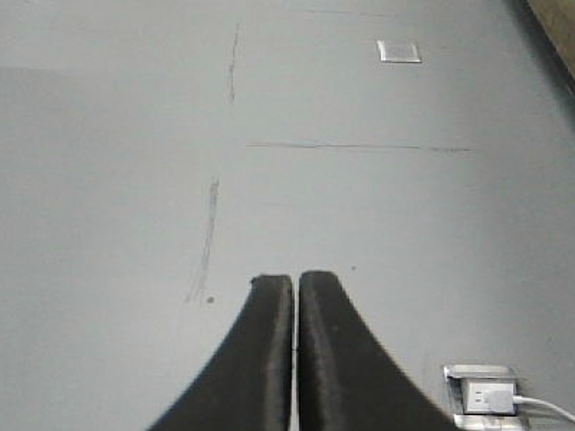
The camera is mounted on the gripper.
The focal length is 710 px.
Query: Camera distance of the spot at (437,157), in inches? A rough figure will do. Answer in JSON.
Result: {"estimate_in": 66}
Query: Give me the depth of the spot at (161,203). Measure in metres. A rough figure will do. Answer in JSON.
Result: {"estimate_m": 1.51}
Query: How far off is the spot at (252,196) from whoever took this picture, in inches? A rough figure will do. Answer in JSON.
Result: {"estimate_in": 61}
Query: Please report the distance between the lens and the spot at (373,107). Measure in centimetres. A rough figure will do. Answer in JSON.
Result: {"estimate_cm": 182}
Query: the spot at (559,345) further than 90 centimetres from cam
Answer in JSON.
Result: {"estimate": true}
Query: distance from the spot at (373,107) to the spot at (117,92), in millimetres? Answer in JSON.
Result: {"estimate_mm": 660}
